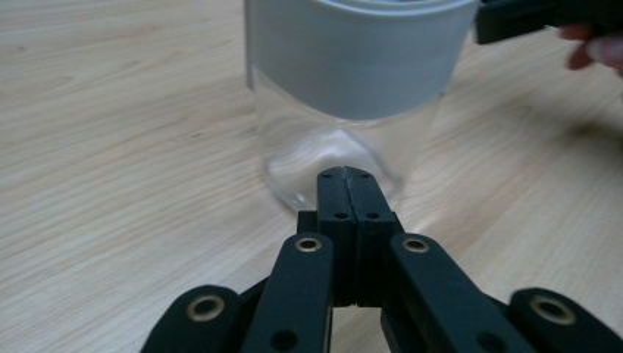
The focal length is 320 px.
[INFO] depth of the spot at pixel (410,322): 7 centimetres
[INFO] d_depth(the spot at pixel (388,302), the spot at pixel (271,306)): 2 centimetres
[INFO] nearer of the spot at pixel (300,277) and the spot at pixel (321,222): the spot at pixel (300,277)
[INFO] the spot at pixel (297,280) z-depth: 6 centimetres
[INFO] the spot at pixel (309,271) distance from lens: 6 centimetres
